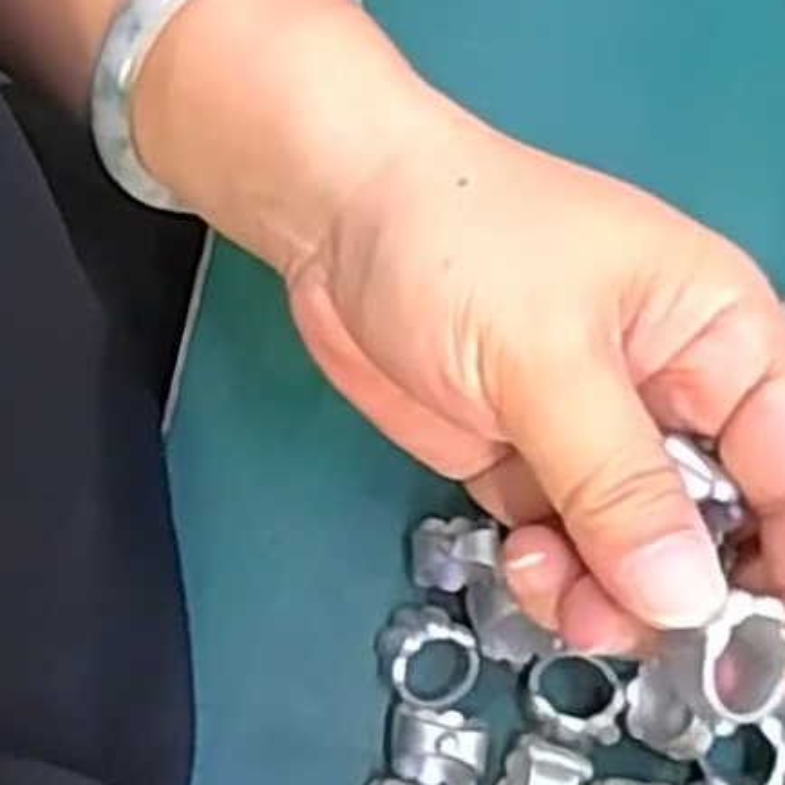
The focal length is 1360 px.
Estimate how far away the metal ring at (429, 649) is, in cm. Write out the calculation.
Endpoints: (377, 655), (480, 655)
Physical size ≈ 2.4 cm
Apparent size = 480 - 377 = 103 px
Distance = focal length * physical size / apparent size = 1360 * 2.4 / 103 = 31.7 cm
